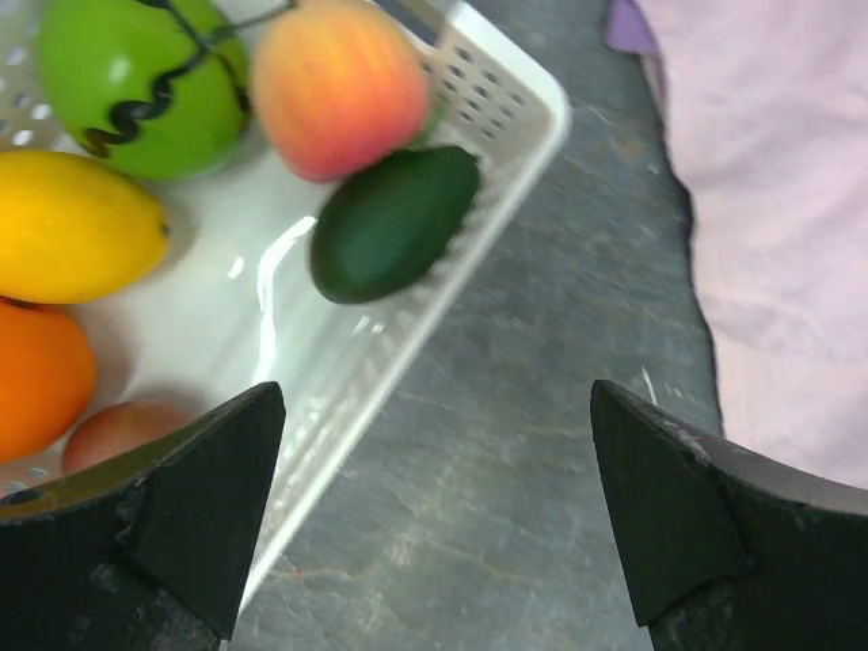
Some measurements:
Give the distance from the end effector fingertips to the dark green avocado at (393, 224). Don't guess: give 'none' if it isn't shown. Approx. 0.109 metres.
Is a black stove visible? No.
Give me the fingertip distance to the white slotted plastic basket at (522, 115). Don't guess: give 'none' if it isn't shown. Approx. 0.146 metres.
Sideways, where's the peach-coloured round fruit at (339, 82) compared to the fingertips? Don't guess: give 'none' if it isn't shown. Left 0.036 metres.
